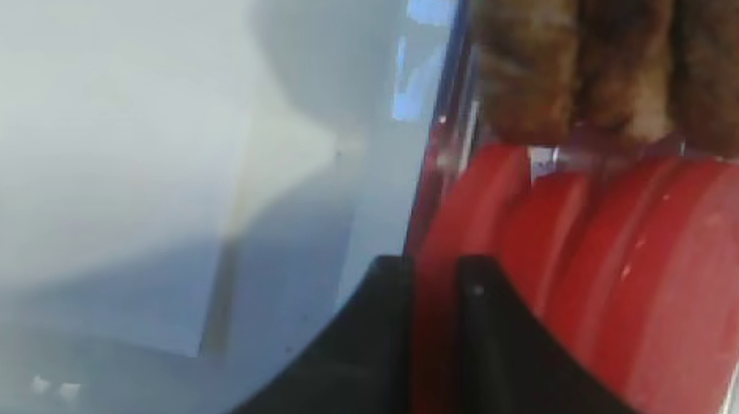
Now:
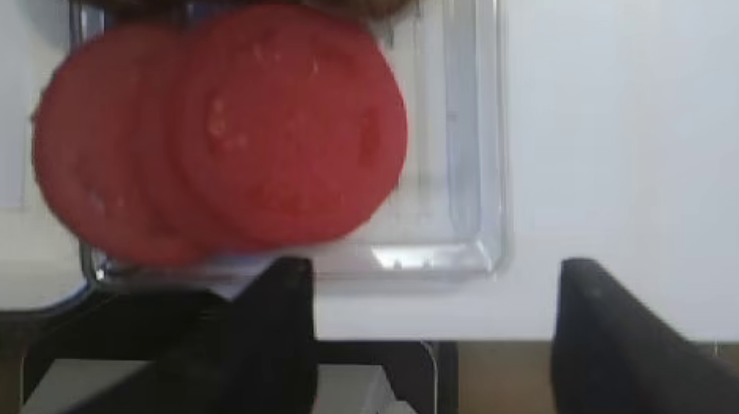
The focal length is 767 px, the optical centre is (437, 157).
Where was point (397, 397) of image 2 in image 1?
hidden
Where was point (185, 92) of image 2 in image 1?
[618, 300]
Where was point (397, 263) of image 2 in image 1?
out of view
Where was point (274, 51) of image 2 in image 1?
[703, 230]
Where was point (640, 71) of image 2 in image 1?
out of view
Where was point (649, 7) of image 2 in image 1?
out of view
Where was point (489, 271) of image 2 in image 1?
out of view
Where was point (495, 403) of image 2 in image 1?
hidden
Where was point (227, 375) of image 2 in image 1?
on the gripper
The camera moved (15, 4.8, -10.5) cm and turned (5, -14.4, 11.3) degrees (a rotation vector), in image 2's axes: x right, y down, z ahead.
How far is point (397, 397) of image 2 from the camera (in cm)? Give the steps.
Same point in image 1: hidden, so can't triangulate
Depth by eye ≈ 94.5 cm
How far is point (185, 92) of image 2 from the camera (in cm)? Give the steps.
Same point in image 1: (618, 300)
Lens distortion: small
Corrected for the turn = (618, 300) rotated by (-5, 14.4, -11.3) degrees = (880, 325)
Parallax in x = 880 - 185 = 695 px
Pixels from centre = 880 - 437 = 443 px
Depth = (focal length · move right - pixels from centre · move ahead) / parallax = (767 · 15 - 443 · (-10.5)) / 695 = (11505 - (-4651.5)) / 695 = 16156.5 / 695 = 23.2 cm
